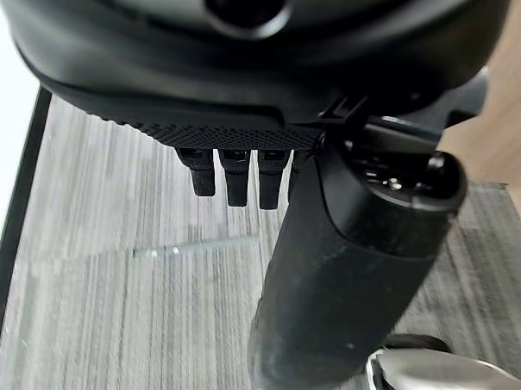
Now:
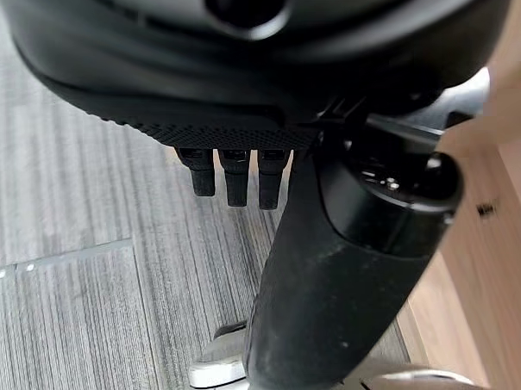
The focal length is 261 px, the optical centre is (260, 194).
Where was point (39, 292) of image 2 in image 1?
[180, 272]
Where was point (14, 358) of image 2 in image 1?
[153, 329]
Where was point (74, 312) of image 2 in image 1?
[206, 296]
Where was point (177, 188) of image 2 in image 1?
hidden
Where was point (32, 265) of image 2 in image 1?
[177, 249]
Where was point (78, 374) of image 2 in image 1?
[203, 355]
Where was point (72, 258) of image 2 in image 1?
[209, 247]
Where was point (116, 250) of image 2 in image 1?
[244, 243]
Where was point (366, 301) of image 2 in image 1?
on the gripper
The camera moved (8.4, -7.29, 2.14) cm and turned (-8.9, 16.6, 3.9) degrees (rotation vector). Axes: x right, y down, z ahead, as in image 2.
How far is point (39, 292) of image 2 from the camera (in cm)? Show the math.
In image 1: (180, 272)
Lens distortion: small
Corrected for the turn = (180, 272) rotated by (8.9, -16.6, -3.9) degrees = (97, 245)
Parallax in x = 97 - 39 = 58 px
Pixels from centre = 97 - 260 = -163 px
Depth = (focal length * move right - pixels from centre * move ahead) / parallax = (261 * 8.4 - (-163) * 2.14) / 58 = (2192.4 - (-348.82)) / 58 = 2541.22 / 58 = 43.8 cm
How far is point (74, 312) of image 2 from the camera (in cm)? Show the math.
In image 1: (206, 296)
Lens distortion: small
Corrected for the turn = (206, 296) rotated by (8.9, -16.6, -3.9) degrees = (131, 266)
Parallax in x = 131 - 74 = 57 px
Pixels from centre = 131 - 260 = -129 px
Depth = (focal length * move right - pixels from centre * move ahead) / parallax = (261 * 8.4 - (-129) * 2.14) / 57 = (2192.4 - (-276.06)) / 57 = 2468.46 / 57 = 43.3 cm
